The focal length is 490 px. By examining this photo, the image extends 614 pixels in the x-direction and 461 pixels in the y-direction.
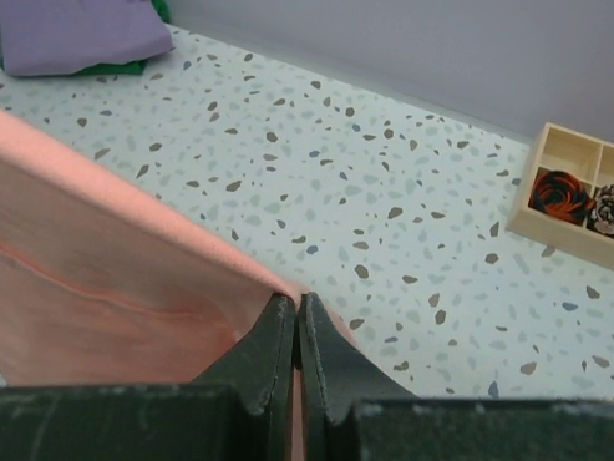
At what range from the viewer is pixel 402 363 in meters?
0.580

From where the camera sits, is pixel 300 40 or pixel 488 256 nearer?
pixel 488 256

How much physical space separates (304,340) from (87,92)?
800 millimetres

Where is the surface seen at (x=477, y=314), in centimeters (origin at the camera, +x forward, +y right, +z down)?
(60.9, 21.2, 10.5)

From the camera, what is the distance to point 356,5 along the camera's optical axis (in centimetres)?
70.4

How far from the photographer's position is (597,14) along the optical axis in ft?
1.894

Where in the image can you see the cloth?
(55, 269)

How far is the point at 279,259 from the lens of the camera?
2.110 ft

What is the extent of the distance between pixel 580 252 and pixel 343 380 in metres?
0.662

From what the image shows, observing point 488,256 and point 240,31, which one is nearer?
point 488,256

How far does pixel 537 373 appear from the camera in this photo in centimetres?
57.6

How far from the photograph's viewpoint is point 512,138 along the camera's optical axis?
746mm

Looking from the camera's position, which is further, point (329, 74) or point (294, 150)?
point (329, 74)

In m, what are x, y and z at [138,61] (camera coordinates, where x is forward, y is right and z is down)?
(0.798, -0.275, -0.276)

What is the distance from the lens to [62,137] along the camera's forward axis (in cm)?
73.6

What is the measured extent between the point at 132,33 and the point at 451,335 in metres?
0.648

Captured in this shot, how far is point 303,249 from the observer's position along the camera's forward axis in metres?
0.650

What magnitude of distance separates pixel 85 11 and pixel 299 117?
39.0 cm
